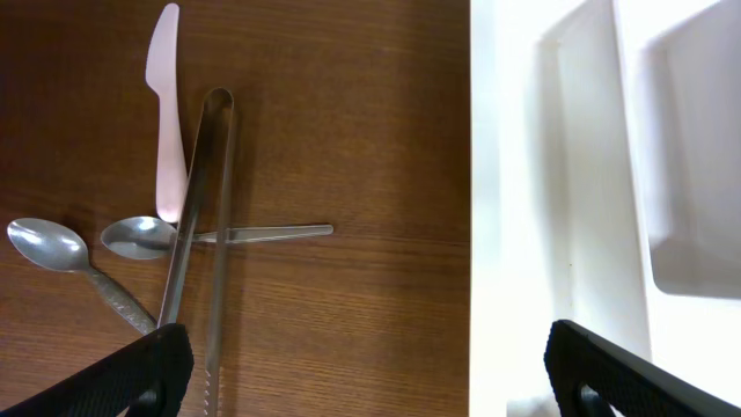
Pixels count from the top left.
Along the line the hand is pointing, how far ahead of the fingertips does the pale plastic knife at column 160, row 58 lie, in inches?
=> 8.9 inches.
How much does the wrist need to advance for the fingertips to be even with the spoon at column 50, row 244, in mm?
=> 121 millimeters.
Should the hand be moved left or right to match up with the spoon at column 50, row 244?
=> Left.
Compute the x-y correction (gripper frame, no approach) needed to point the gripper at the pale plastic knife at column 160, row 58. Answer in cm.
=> 15.7 centimeters left, 5.1 centimeters up.
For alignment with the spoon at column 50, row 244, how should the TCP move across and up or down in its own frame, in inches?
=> 7.6 inches left, 1.8 inches down.
